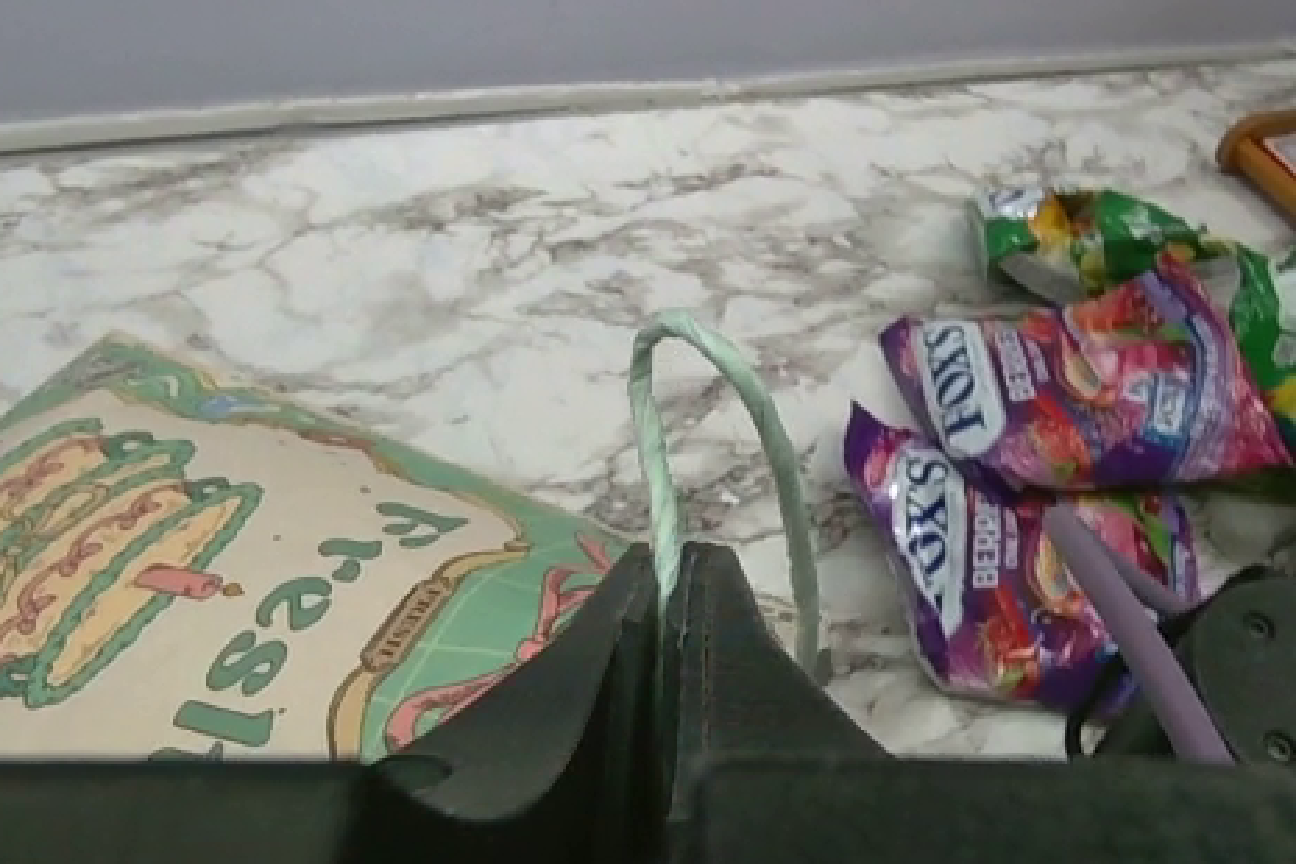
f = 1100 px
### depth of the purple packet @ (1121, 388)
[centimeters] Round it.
46 centimeters.

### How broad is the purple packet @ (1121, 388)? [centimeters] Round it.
14 centimeters.

